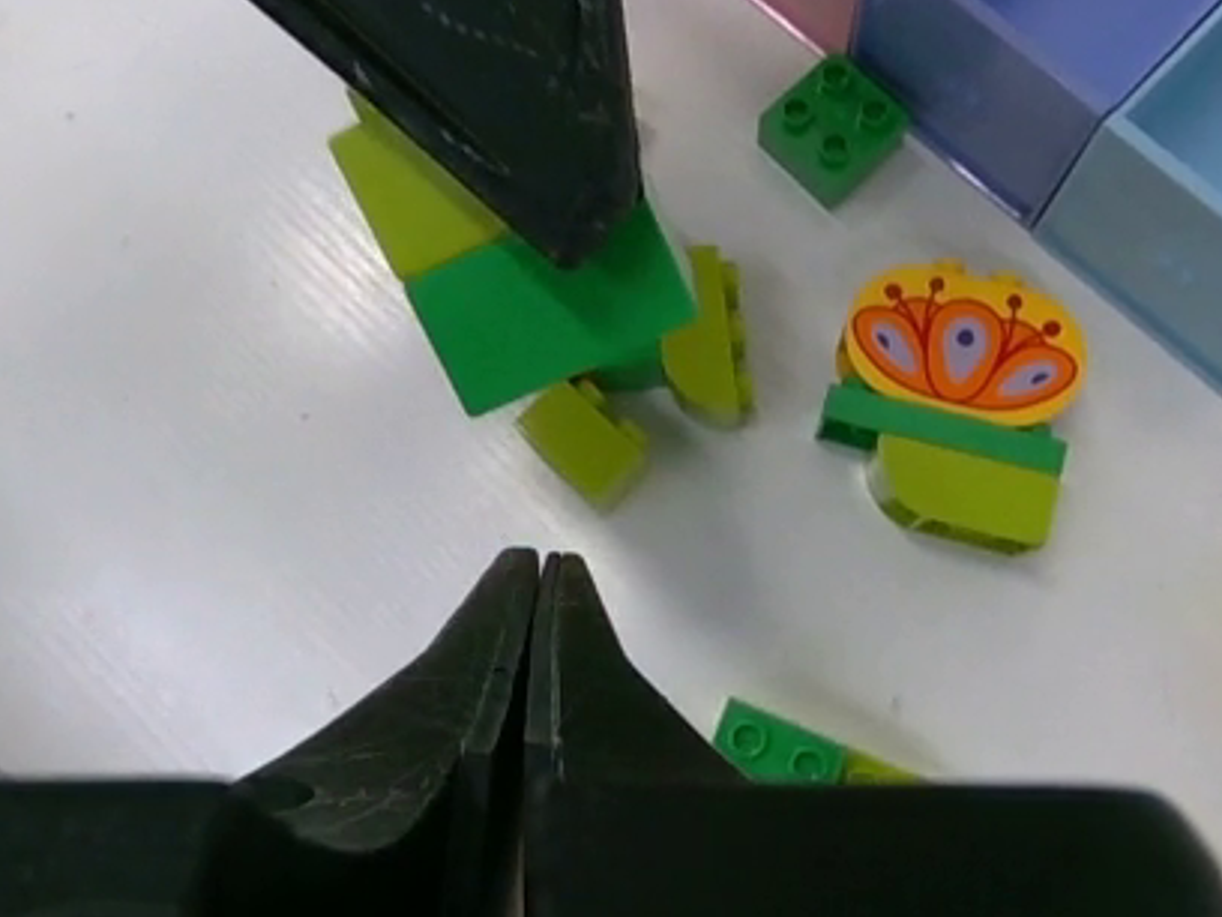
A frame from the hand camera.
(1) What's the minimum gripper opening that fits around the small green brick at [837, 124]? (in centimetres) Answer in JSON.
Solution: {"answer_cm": 3.6}
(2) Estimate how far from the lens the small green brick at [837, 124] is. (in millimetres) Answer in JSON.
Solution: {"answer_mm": 346}
